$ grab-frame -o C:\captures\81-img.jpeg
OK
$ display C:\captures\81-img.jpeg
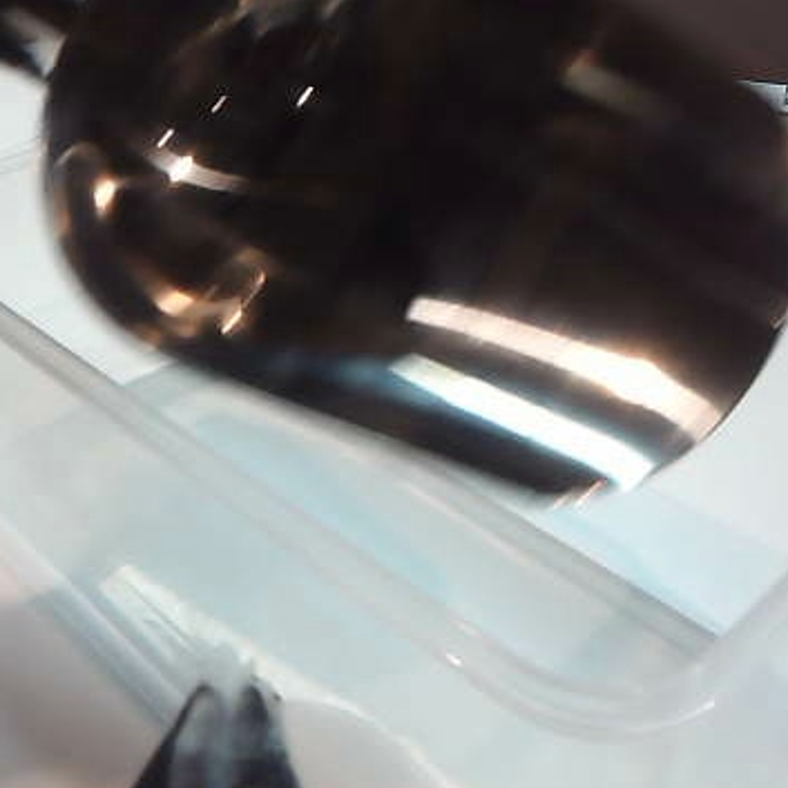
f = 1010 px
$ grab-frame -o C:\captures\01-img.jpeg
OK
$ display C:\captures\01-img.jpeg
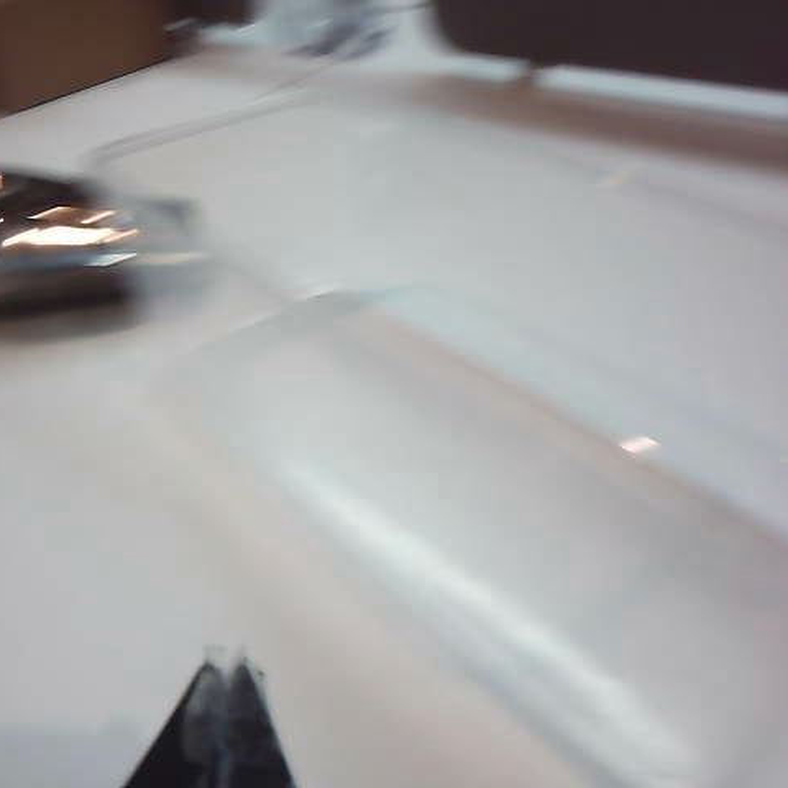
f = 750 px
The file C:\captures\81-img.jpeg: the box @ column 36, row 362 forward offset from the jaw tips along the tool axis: 14.8cm
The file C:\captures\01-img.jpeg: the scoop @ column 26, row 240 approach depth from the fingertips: 30.4cm
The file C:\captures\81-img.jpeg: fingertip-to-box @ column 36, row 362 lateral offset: Left: 6.1cm
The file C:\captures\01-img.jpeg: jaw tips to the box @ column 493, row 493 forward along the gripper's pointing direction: 15.9cm
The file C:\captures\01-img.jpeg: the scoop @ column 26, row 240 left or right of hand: Left
